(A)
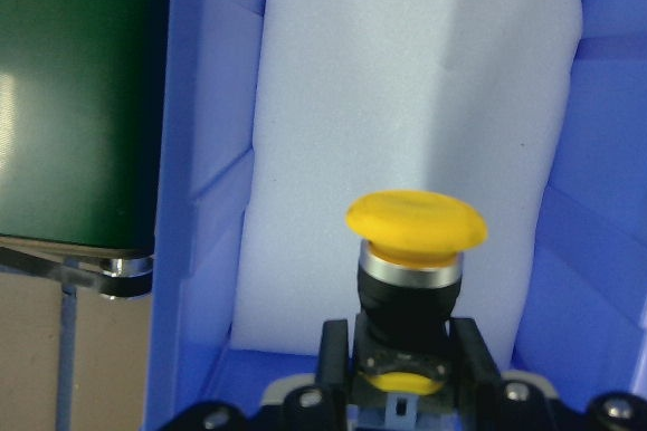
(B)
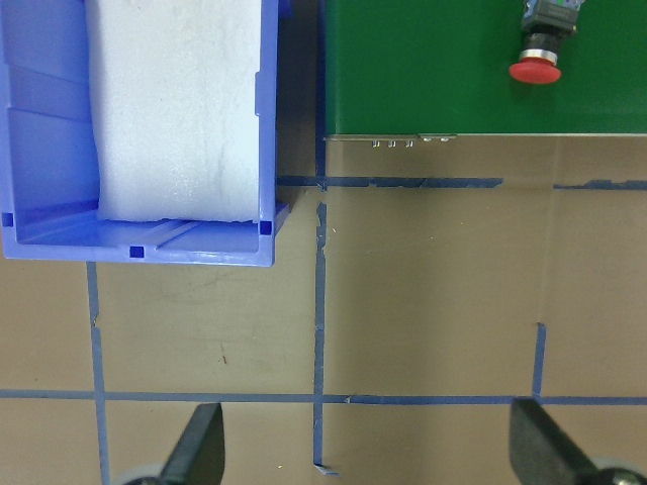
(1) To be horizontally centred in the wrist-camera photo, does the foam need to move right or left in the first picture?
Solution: left
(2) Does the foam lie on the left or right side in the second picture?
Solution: left
